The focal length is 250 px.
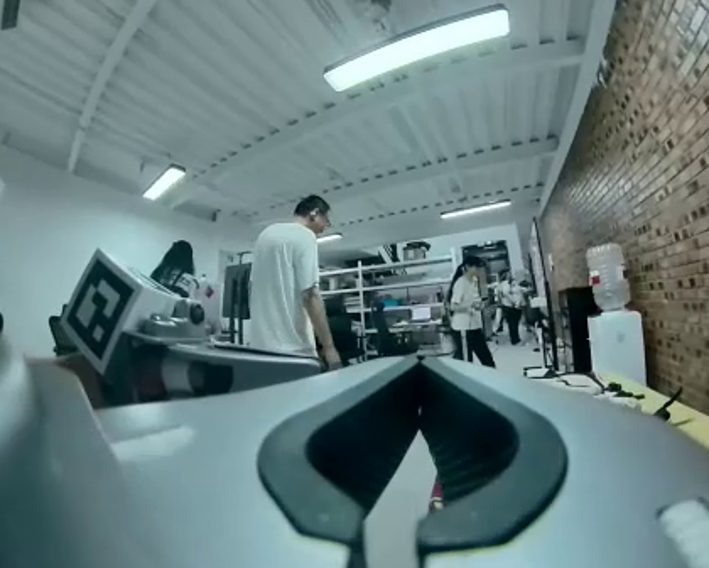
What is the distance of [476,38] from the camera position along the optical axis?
87.3 centimetres

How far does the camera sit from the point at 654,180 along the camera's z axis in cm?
65.9

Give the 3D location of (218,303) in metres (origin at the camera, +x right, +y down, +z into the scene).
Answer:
(-2.173, 0.353, 4.109)

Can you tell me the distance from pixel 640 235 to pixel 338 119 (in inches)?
99.90

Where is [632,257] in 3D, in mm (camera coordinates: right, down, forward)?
(1819, -83, 1063)

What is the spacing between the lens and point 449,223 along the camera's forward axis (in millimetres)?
4262

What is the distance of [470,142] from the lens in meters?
2.509

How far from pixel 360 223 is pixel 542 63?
4.279 metres

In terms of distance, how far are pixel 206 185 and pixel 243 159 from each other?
0.902 m

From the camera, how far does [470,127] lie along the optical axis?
87.68 inches

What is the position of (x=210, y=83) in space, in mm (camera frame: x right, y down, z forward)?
(-1375, -1621, 1764)

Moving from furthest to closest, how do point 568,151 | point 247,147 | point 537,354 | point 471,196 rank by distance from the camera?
1. point 471,196
2. point 537,354
3. point 247,147
4. point 568,151

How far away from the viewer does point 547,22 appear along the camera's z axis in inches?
33.32

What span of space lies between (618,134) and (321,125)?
241.4cm

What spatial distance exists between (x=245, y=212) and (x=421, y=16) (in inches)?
177.16

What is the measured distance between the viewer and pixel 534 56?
108.3 centimetres

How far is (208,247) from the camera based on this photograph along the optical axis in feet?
14.901

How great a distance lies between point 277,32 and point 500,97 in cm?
201.6

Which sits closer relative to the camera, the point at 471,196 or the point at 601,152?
the point at 601,152

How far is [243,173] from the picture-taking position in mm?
3369

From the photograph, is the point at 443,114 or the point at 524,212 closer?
the point at 443,114

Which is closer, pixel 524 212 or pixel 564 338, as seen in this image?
pixel 564 338

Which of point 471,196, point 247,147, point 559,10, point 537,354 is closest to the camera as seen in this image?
point 559,10
